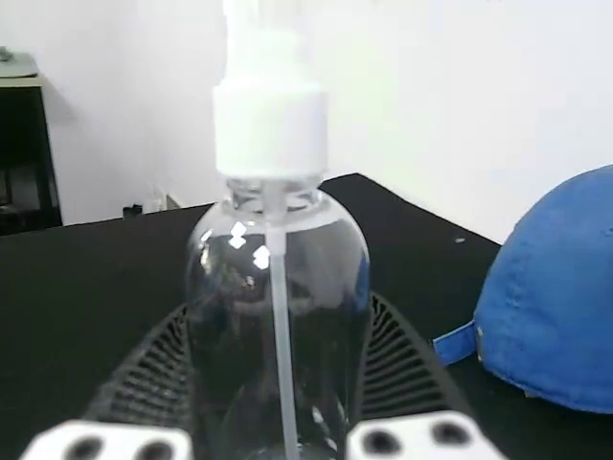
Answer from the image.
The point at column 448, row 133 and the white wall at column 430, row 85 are 6 cm apart.
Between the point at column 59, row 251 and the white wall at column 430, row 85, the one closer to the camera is the point at column 59, row 251.
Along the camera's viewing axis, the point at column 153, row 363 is 10 cm out.
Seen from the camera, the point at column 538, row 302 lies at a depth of 25 cm.
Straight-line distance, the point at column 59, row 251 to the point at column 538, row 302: 35 cm.
